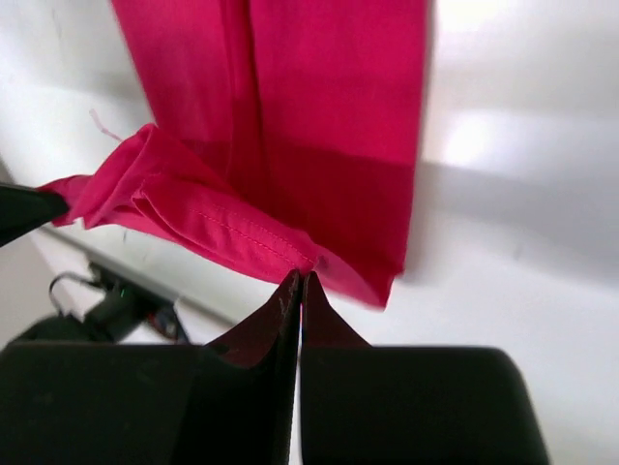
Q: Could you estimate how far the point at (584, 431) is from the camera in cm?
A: That's 23.7 centimetres.
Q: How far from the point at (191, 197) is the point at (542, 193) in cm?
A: Roughly 16.3 centimetres in a straight line.
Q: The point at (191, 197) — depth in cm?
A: It's about 18.0 centimetres away.
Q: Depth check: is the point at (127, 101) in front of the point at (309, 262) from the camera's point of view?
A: no
